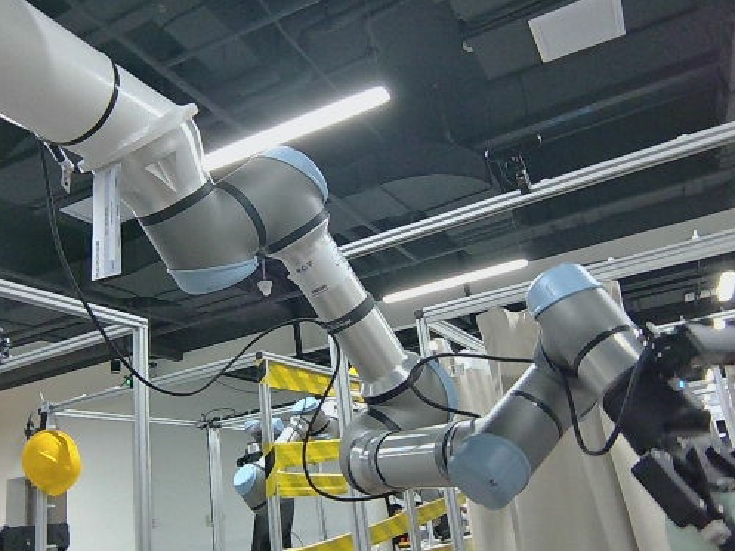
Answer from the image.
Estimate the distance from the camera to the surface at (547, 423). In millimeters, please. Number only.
763
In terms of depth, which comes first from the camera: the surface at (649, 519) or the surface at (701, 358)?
surface at (701, 358)
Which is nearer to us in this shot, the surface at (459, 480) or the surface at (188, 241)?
surface at (459, 480)
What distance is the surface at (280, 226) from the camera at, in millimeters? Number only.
985
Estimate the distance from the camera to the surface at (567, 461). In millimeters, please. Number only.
1936
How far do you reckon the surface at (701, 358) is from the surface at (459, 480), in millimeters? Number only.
304
